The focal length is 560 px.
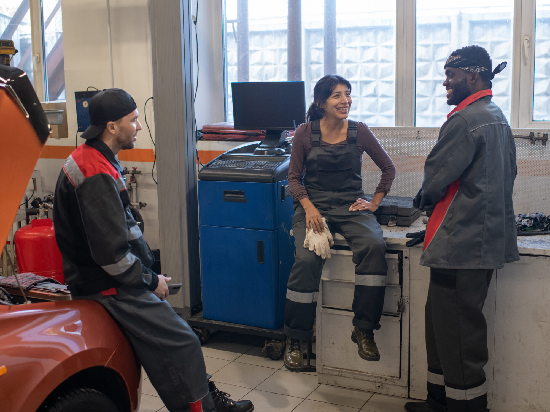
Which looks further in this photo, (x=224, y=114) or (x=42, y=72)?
(x=42, y=72)

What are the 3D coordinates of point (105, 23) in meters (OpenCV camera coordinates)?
(-1.42, -1.52, 4.70)

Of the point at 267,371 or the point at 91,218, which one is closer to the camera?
the point at 91,218

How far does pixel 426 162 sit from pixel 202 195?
158 centimetres

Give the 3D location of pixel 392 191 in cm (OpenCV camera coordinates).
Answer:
(79, -10, 374)

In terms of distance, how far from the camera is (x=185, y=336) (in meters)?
2.19

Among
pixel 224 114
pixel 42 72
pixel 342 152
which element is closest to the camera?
pixel 342 152

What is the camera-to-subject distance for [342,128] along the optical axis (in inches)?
125

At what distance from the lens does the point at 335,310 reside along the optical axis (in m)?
3.01

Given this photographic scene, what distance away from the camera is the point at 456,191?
2.39 metres

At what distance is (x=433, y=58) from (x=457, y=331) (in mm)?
2028

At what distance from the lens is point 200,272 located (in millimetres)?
3765

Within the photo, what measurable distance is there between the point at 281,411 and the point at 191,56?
223cm

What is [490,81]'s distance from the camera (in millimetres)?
2521

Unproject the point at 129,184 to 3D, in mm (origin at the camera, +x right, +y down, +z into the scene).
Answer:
(-1208, -181, 4671)

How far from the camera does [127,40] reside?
462 centimetres

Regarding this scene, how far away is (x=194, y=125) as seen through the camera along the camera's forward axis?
12.1ft

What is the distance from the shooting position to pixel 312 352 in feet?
11.2

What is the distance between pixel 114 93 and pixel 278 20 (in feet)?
7.99

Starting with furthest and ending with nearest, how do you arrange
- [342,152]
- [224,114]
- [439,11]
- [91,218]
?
[224,114] > [439,11] > [342,152] > [91,218]

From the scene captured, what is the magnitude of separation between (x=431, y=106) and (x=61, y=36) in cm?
371

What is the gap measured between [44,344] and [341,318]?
1.66 m

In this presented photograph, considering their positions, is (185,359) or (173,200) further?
(173,200)
